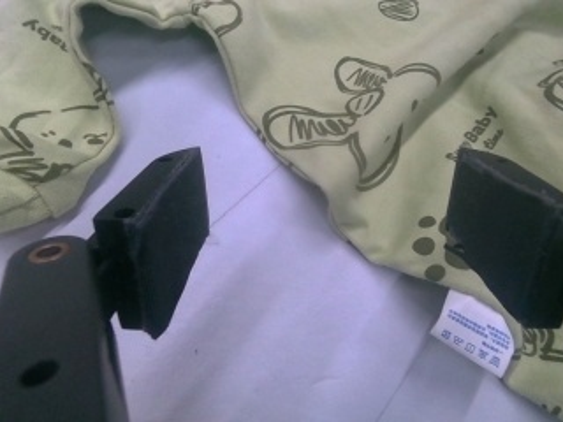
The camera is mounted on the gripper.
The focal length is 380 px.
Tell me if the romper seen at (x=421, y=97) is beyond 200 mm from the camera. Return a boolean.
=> false
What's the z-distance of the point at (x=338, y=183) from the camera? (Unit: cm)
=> 14.3 cm
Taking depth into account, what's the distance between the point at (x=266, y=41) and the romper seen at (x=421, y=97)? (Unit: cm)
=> 8.1 cm
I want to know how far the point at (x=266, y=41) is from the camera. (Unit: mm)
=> 190 mm
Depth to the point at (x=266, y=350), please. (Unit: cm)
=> 13.6 cm
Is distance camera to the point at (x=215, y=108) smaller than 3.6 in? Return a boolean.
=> false
